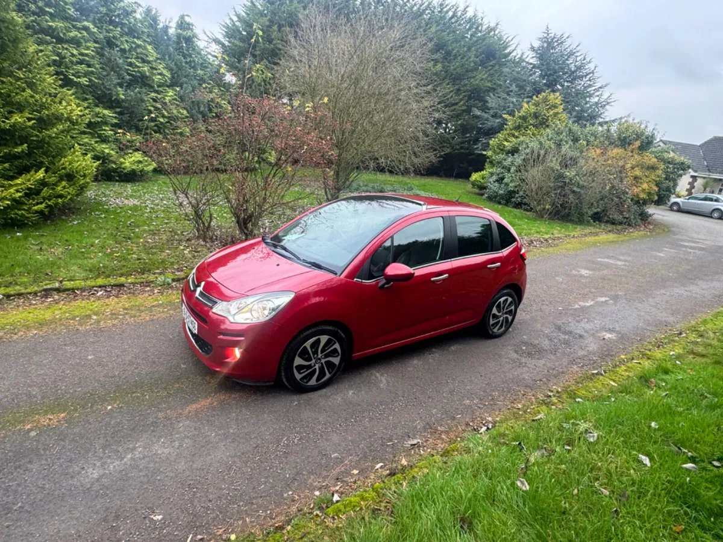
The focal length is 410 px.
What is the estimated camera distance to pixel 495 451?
293 centimetres

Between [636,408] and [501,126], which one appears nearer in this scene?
[636,408]

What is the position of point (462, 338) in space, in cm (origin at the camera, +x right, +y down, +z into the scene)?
(126, 85, 508)

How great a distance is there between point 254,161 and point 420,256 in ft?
14.0

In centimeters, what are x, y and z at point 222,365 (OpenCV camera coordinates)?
(-116, 79, 339)

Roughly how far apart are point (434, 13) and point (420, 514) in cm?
3059

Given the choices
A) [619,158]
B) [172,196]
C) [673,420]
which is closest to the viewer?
[673,420]

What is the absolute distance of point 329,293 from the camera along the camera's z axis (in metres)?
3.52

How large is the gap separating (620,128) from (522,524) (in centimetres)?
1998

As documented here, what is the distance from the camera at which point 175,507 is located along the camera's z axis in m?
2.45

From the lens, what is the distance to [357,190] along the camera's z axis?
1578cm

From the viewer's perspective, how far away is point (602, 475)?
2.69m

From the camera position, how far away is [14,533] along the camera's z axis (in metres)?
2.21

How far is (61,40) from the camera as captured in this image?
569 inches

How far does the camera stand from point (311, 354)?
3.56m

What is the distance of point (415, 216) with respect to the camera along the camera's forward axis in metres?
4.20

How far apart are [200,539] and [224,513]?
0.19m

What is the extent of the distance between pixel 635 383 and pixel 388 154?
11.4 m

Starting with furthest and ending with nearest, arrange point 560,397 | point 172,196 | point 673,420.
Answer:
1. point 172,196
2. point 560,397
3. point 673,420

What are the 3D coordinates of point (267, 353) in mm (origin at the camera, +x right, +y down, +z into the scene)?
(-769, 675, 3334)

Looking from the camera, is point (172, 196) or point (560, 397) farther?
point (172, 196)

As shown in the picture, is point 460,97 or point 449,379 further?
point 460,97

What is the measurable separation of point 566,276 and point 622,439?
5.82 metres
